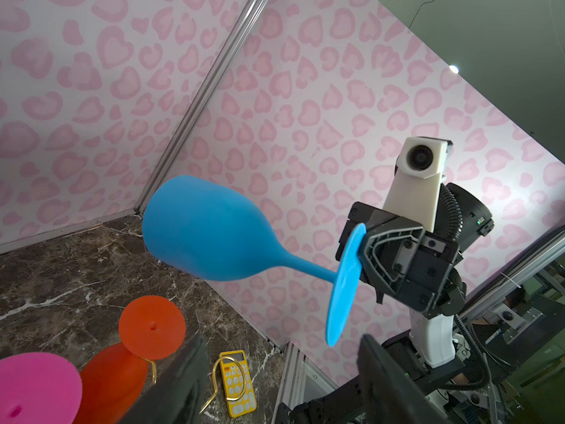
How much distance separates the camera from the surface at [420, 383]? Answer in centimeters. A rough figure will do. 42 cm, roughly.
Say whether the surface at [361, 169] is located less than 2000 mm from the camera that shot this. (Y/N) Y
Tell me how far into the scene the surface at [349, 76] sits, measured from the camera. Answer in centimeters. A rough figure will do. Depth: 68 cm.
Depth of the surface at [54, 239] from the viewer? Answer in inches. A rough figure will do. It's about 23 in away.
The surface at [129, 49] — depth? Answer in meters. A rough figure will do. It's 0.48 m away.
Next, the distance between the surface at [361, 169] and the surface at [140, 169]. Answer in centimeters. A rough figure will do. The distance is about 69 cm.
